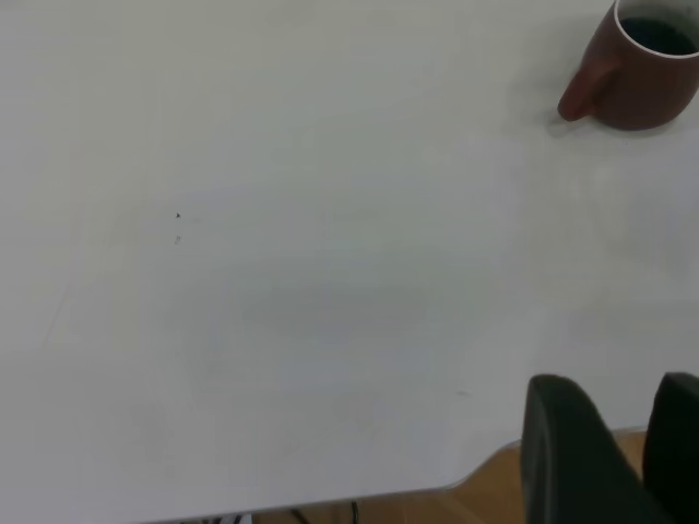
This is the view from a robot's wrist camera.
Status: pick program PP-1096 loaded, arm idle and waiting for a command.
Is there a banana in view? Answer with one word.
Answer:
No
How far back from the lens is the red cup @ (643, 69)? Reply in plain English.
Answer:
The red cup @ (643, 69) has a depth from the camera of 509 millimetres.
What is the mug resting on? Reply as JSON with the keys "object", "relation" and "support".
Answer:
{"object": "mug", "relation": "on", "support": "white table"}
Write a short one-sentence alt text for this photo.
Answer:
A reddish-brown mug sits on a mostly bare white table, with dark gripper fingers in the lower right corner.
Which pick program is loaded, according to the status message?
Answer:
PP-1096
